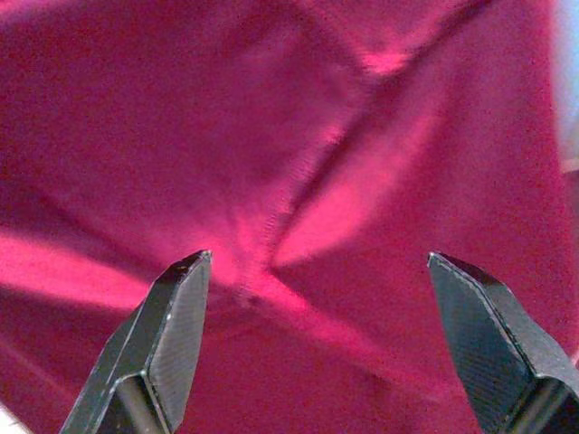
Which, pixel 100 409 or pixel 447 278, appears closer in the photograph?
pixel 100 409

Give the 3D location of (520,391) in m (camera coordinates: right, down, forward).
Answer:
(0.042, 0.033, 0.067)

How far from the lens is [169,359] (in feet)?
0.242

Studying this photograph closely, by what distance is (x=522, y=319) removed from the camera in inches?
2.94

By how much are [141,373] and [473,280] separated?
0.075 m

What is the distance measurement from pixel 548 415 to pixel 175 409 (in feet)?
0.238

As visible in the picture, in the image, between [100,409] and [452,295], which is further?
[452,295]

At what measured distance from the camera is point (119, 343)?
0.071 metres

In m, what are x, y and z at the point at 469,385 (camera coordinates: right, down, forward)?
(0.042, 0.040, 0.085)

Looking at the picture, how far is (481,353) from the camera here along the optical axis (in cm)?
8.0

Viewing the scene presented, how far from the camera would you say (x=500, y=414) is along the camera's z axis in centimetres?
7.2

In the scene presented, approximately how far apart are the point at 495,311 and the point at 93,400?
79 millimetres

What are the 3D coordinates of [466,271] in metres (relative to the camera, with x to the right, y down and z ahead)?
(0.045, 0.015, 0.093)

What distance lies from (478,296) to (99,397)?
7.9 cm

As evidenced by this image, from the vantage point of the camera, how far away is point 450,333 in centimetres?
9.5

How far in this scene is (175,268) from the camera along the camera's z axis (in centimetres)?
9.4

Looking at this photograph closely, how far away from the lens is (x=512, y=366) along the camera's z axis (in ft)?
0.228

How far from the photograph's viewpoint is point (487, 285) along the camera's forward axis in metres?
0.085

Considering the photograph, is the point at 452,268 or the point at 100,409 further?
the point at 452,268

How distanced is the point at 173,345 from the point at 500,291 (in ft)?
0.239
